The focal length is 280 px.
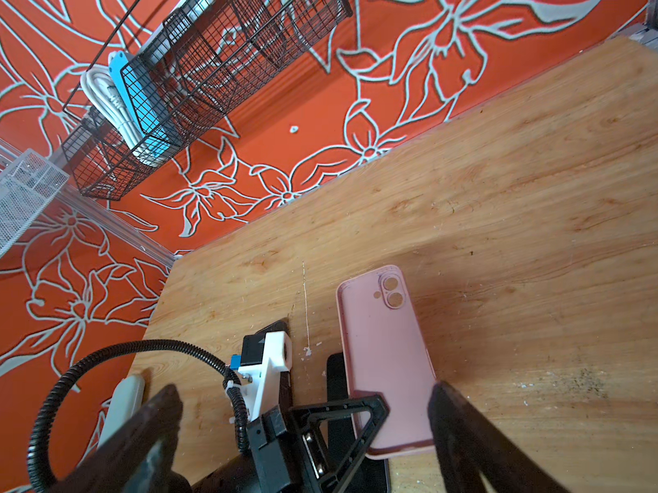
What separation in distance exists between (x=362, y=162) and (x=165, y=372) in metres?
0.638

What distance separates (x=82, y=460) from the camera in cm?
60.1

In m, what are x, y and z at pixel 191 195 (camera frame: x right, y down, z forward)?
(-0.380, -0.132, 0.731)

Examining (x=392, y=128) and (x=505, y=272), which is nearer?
(x=505, y=272)

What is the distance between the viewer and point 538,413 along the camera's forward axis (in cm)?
27.3

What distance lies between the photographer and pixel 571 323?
0.295m

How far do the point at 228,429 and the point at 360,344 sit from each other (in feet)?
1.146

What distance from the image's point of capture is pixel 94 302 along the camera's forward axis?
70.9cm

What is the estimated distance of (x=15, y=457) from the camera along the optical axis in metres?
0.516

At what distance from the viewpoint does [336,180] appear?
0.662 metres

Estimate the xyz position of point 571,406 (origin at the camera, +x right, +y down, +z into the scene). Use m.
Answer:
(0.212, 0.132, 0.265)

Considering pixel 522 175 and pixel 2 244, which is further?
pixel 2 244

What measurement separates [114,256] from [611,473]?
1.035 m

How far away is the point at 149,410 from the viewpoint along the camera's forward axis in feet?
0.251

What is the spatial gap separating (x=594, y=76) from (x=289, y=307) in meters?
0.577

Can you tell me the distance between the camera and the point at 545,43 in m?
0.499
